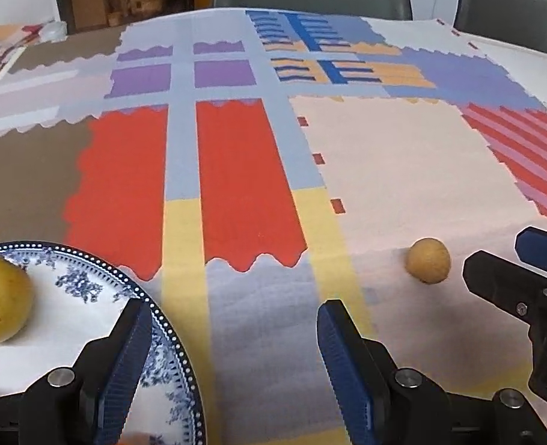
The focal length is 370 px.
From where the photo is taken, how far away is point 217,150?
0.274 m

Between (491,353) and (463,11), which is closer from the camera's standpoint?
(491,353)

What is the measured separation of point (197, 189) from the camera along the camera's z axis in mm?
246

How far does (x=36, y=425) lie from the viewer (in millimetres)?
54

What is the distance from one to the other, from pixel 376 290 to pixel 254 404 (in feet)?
0.308

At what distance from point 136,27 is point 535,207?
53.8cm

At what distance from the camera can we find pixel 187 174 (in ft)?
0.837

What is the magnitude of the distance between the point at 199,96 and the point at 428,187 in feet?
0.709

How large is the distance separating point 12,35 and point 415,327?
1462 millimetres

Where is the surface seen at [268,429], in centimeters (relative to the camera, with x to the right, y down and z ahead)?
(0.0, 9.5, 15.1)

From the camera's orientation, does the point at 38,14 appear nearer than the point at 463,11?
No

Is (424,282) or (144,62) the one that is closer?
(424,282)

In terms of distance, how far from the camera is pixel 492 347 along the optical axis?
18.3 centimetres

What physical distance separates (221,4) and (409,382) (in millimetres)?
588

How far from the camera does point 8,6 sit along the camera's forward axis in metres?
0.992

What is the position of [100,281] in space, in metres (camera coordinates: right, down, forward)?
(-0.091, 0.032, 0.180)

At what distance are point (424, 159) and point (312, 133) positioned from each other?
98 millimetres

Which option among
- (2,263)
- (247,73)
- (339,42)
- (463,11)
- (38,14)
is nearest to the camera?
(2,263)

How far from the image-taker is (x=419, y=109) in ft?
1.129

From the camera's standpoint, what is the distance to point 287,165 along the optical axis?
26.8 cm

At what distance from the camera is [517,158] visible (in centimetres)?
31.1

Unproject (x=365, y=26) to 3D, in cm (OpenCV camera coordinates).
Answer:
(14.9, -30.0, 50.5)

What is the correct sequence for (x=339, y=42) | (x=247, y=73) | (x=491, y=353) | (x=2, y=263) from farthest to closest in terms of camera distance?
(x=339, y=42) > (x=247, y=73) > (x=491, y=353) > (x=2, y=263)
